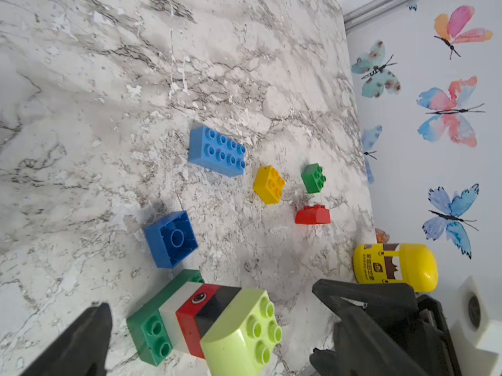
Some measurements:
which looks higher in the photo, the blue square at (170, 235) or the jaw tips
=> The blue square at (170, 235).
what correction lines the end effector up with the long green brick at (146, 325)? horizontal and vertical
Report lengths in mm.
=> 52mm to the left and 113mm down.
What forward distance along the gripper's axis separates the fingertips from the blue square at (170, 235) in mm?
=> Around 121mm.
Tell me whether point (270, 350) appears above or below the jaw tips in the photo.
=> Below.
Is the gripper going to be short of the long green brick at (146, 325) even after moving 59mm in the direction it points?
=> Yes.
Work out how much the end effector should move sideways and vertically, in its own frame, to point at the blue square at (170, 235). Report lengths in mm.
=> 39mm to the left and 77mm down.
